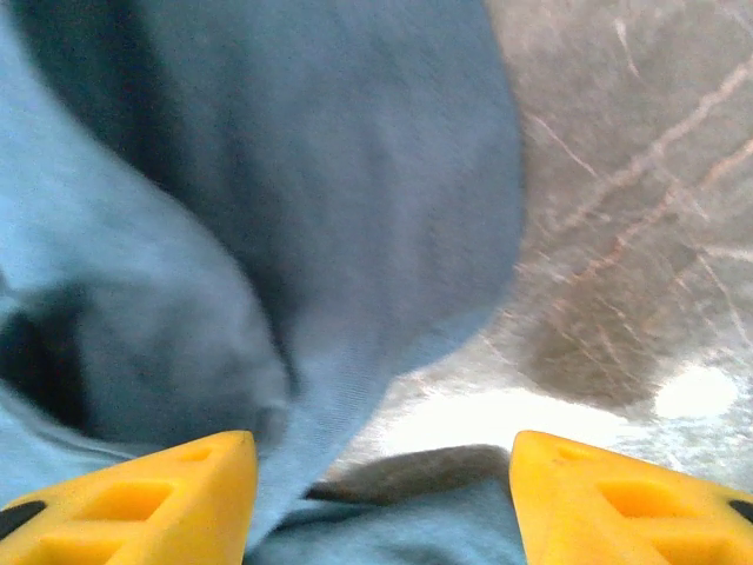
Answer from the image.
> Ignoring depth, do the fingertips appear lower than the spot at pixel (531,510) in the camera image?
no
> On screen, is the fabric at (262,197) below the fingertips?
no
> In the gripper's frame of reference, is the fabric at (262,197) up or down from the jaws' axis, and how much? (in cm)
up 4.4
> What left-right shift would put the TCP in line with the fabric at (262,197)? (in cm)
left 2.7
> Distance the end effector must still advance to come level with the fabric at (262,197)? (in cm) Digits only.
3.3
